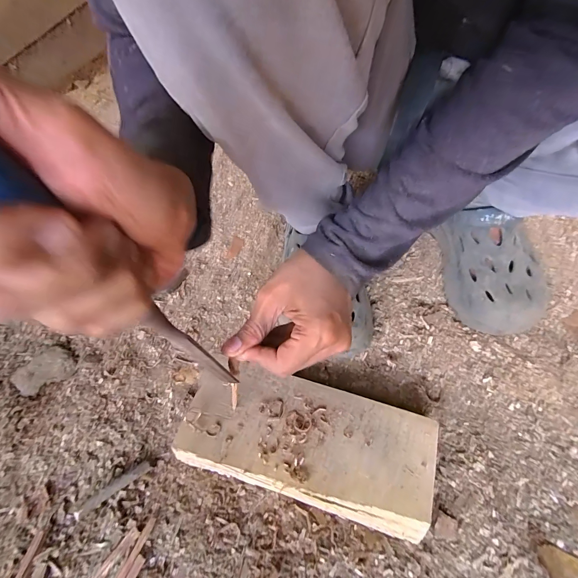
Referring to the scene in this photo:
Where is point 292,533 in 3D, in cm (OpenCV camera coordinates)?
(0.3, 23.4, 29.9)

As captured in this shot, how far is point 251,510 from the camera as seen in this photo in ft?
1.038

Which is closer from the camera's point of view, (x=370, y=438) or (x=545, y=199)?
(x=370, y=438)

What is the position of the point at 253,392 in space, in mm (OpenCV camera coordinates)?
(-40, 117, 353)

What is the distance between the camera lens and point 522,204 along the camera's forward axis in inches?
14.47

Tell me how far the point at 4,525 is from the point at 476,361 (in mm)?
550

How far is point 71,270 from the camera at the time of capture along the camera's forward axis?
0.114 metres

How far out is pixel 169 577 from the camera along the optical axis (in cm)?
29.0

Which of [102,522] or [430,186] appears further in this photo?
[102,522]

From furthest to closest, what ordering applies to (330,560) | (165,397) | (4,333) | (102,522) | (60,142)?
1. (4,333)
2. (165,397)
3. (102,522)
4. (330,560)
5. (60,142)

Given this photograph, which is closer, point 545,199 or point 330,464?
point 330,464

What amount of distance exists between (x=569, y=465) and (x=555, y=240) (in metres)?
0.330

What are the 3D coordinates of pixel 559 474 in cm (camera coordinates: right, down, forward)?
(27.9, 19.1, 32.2)

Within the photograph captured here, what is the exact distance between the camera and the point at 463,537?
29.1 centimetres

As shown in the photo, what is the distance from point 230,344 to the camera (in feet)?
0.842

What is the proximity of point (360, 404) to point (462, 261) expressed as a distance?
9.20 inches

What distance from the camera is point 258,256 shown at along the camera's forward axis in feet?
1.643

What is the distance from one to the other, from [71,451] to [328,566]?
0.998 feet

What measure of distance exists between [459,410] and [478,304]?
127 millimetres

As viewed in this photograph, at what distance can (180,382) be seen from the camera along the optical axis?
1.310 feet

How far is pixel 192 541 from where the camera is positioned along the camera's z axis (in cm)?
30.2

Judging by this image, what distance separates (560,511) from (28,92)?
0.495 metres

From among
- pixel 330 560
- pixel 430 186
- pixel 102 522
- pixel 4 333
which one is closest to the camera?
pixel 430 186
